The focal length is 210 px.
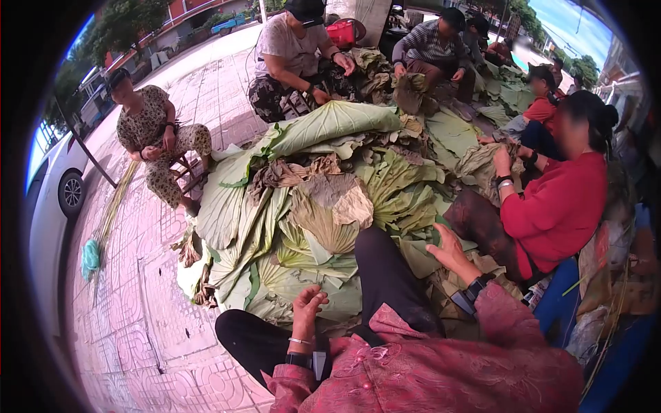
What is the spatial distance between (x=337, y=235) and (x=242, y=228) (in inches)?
16.21

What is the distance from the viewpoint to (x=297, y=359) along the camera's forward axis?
35.2 cm

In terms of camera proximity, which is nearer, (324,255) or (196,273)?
(324,255)

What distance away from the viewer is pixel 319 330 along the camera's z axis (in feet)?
2.448

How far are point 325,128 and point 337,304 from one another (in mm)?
618

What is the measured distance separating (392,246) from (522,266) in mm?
551

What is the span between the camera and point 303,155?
78.5 cm

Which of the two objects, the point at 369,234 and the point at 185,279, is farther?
the point at 185,279

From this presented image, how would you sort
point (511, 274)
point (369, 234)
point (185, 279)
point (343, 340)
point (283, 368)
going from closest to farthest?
point (283, 368) < point (343, 340) < point (369, 234) < point (511, 274) < point (185, 279)

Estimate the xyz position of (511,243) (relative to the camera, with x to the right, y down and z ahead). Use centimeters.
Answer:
(57.2, 10.9, 58.0)

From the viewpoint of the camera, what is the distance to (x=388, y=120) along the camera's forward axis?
0.710 metres

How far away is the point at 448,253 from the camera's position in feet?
1.463

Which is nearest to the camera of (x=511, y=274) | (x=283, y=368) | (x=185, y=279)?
(x=283, y=368)

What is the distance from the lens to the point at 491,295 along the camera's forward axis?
34.0 cm

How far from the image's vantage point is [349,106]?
0.758 metres

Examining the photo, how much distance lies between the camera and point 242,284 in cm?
72.3

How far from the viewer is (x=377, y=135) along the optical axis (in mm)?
772

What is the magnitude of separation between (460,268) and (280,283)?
0.596 m

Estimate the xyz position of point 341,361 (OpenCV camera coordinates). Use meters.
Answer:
(-0.017, 0.293, 0.341)

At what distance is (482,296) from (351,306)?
0.499 meters

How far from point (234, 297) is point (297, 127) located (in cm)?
72.7

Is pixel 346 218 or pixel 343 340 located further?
pixel 346 218

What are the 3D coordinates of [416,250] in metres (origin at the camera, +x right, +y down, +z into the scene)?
(0.206, 0.115, 0.625)
